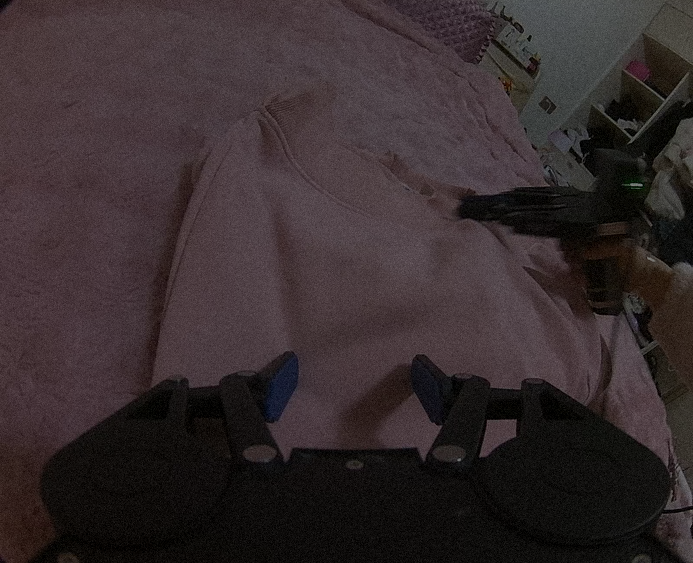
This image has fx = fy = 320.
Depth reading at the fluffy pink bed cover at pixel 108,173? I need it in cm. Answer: 17.1
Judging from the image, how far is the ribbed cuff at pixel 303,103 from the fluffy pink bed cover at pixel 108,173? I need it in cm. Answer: 15.6
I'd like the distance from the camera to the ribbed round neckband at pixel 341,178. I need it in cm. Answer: 26.9
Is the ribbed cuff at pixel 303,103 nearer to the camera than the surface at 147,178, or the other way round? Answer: surface at 147,178
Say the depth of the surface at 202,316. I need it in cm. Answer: 12.8
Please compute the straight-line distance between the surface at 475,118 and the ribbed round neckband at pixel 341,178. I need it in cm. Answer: 91.0
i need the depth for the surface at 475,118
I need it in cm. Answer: 93.3
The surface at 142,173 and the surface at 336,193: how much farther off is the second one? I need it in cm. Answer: 6.6
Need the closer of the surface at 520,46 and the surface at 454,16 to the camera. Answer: surface at 454,16
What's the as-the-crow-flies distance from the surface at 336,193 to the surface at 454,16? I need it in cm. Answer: 150.6
